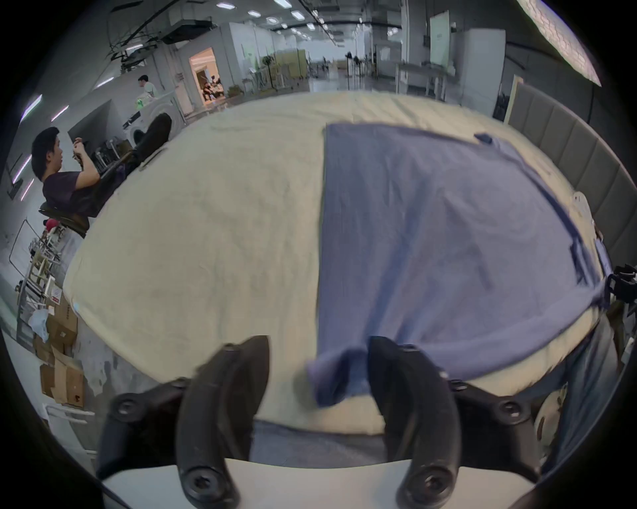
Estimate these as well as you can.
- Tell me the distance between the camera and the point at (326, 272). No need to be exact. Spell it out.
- Seventeen centimetres
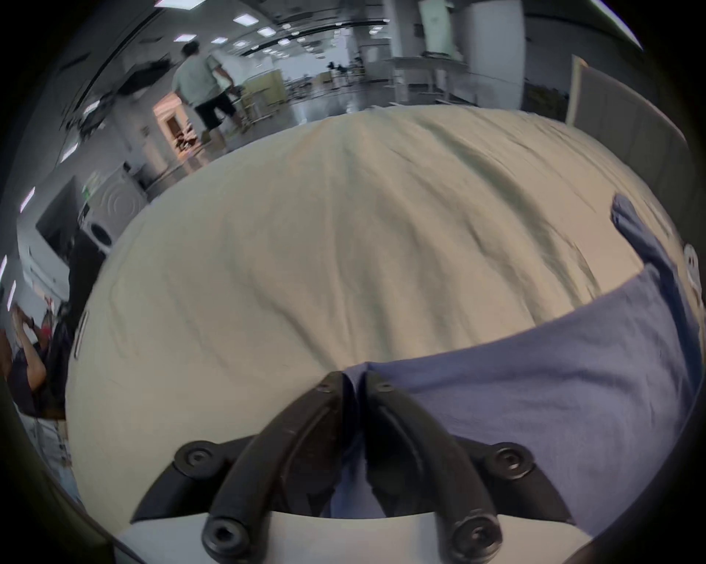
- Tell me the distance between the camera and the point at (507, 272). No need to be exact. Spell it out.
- Thirteen centimetres
